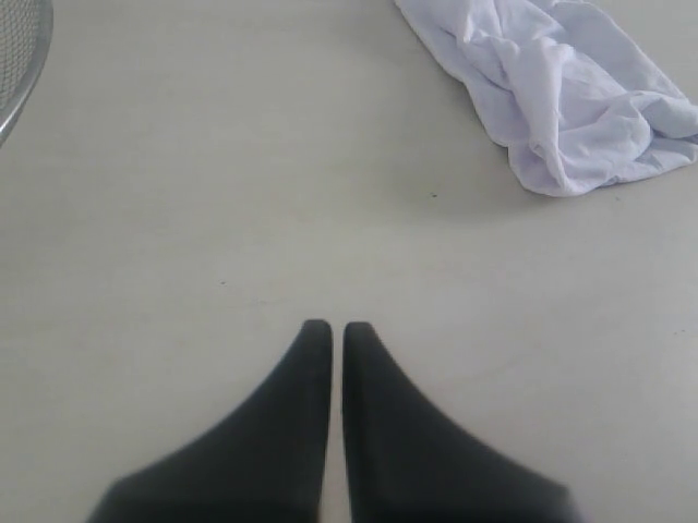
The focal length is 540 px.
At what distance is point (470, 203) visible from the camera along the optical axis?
0.415m

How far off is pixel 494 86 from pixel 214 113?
246 millimetres

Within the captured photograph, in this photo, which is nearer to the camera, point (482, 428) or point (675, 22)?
point (482, 428)

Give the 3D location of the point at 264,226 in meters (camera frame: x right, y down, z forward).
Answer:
(-0.056, -0.008, 0.363)

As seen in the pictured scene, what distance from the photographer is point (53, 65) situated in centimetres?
42.4

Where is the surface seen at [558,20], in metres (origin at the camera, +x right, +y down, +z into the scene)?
(0.219, -0.224, 0.558)

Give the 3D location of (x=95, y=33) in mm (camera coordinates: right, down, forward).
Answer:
(-213, -173, 459)

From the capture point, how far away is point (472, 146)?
45.9 cm

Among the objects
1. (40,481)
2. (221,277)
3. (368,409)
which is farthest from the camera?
(221,277)

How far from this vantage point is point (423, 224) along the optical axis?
392 mm

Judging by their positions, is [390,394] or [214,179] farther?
[214,179]

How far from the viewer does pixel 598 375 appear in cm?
33.7

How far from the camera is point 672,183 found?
0.470 metres

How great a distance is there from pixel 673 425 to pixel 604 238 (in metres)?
0.144

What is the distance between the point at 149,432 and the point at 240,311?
0.081 m

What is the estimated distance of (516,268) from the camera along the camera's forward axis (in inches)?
15.03

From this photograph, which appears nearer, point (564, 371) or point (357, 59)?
point (564, 371)

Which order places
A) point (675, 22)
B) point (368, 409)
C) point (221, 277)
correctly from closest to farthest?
1. point (368, 409)
2. point (221, 277)
3. point (675, 22)

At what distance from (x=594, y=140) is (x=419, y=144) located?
137 millimetres

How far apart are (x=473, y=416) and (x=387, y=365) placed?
238 millimetres

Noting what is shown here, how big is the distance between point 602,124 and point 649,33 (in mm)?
263

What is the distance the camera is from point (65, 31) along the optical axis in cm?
45.4

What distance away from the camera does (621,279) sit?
39.1 centimetres
